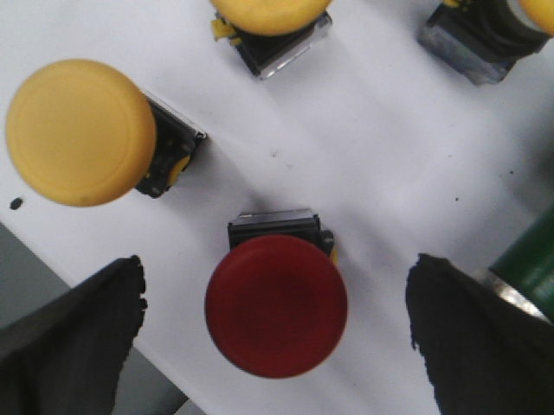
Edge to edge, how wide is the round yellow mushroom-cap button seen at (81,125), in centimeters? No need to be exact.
~4 centimeters
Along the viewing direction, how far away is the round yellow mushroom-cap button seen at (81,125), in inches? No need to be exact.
~4 inches
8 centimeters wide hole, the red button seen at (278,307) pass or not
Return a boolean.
true
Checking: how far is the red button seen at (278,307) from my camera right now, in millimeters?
~113 millimeters
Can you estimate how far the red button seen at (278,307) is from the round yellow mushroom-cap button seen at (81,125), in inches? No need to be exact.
~3 inches
